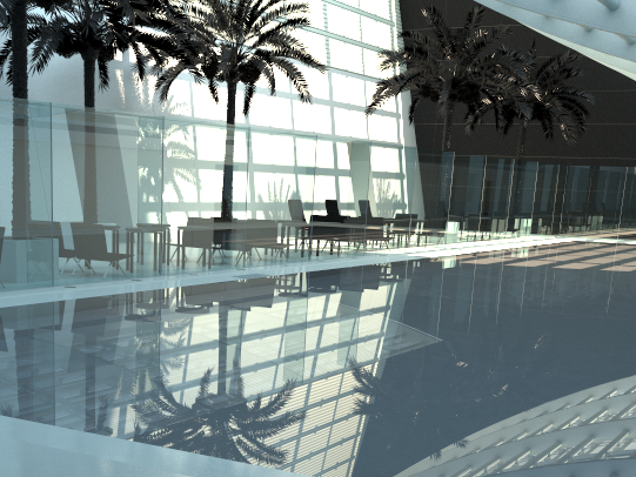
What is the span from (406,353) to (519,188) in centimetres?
2633

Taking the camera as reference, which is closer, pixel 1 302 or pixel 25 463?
pixel 25 463

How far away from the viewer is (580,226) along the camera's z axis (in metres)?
41.6

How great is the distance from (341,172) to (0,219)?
10962 mm

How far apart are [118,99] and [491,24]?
69.5 feet

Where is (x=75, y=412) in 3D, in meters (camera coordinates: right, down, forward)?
(-1.77, 1.24, 7.35)

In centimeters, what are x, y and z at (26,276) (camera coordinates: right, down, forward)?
(-427, 51, 1504)

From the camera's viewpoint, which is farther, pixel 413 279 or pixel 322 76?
pixel 322 76

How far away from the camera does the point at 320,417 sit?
25.0 ft

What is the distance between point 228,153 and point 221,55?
766 centimetres

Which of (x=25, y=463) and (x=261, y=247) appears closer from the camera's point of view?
(x=25, y=463)

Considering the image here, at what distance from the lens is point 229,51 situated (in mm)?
26573

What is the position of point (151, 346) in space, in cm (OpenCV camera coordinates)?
(-173, 108, 1063)

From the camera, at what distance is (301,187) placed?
22.6 m

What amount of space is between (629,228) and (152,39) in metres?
23.5

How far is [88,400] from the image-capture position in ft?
25.7

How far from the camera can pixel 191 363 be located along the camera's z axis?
9694mm

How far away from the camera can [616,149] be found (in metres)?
42.4

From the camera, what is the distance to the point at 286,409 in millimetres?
7860

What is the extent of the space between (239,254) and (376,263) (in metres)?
4.54

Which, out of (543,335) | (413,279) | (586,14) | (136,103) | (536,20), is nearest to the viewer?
(543,335)

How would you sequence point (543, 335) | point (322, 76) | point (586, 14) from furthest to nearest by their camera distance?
1. point (322, 76)
2. point (586, 14)
3. point (543, 335)

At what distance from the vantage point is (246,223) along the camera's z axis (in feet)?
67.7
